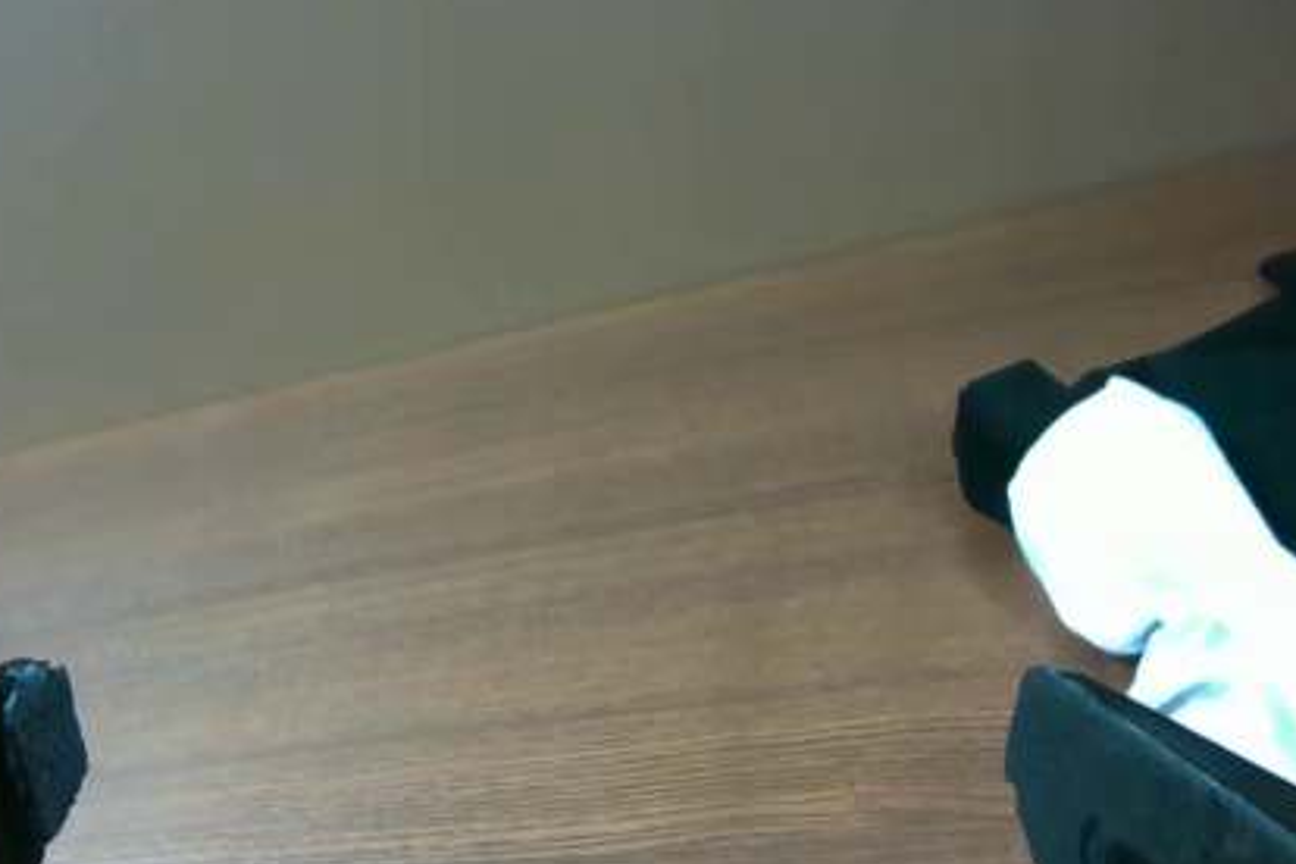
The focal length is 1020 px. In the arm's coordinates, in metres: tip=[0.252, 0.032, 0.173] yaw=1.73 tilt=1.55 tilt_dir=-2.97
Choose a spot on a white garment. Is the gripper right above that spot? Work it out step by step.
White garment: pixel (1175, 583)
Spot straight below the gripper: below the image
Error right in the image ~ 0.134 m
Error up in the image ~ 0.157 m
Image right, in the arm's axes = (cos(yaw), sin(yaw)) = (cos(1.73), sin(1.73)) = (-0.159, 0.987)
Image up, in the arm's axes = (-sin(yaw), cos(yaw)) = (-0.987, -0.159)
Move = error right * image right + error up * image up = 0.134 * (-0.159, 0.987) + 0.157 * (-0.987, -0.159) = (-0.176, 0.107) m
Target = tip + move = (0.252, 0.032) + (-0.176, 0.107) = (0.076, 0.139) m
Length of the move = sqrt((-0.176)**2 + 0.107**2) = 0.206 m
Lined up (within 0.02 m)? 0.206 >= 0.02, so no
